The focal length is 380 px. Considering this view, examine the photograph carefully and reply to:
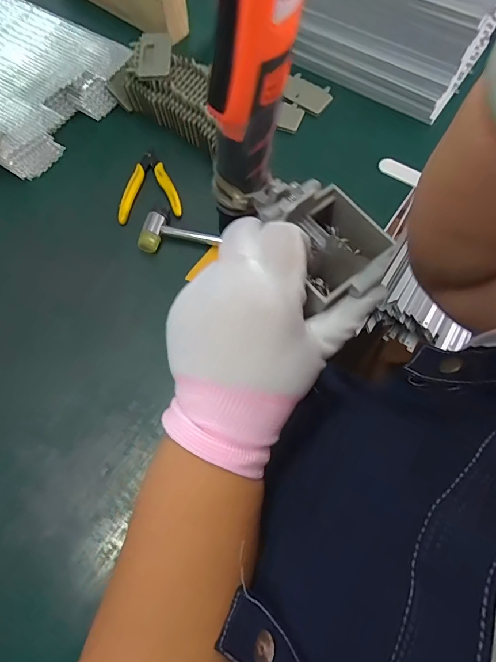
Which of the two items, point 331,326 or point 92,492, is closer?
point 331,326

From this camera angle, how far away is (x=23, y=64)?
50.3 centimetres

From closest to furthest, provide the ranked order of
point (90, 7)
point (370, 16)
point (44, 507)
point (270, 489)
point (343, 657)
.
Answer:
point (343, 657) → point (270, 489) → point (44, 507) → point (370, 16) → point (90, 7)

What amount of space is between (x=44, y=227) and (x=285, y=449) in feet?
1.379

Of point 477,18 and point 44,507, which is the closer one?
point 44,507

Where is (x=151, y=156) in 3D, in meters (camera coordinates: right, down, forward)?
(-0.131, -0.235, 0.510)

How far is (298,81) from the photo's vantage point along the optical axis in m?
0.557

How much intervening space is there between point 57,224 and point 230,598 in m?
0.464

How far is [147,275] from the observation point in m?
0.451

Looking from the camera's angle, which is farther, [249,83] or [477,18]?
[477,18]

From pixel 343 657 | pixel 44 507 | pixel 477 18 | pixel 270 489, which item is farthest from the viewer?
pixel 477 18

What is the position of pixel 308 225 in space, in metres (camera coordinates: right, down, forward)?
(0.036, -0.062, 0.223)

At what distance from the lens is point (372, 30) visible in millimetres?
488

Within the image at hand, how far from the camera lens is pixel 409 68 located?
0.494 metres

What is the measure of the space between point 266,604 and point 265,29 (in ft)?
0.846

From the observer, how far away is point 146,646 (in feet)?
0.632

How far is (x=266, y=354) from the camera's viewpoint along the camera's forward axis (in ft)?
0.612

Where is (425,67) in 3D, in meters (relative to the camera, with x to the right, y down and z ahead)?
(0.227, -0.337, 0.483)

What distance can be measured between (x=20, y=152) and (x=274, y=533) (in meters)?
0.534

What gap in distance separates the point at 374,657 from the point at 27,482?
0.334 metres

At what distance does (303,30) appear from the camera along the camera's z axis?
533 mm

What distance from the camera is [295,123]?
0.531 metres

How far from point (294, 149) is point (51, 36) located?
0.366 m
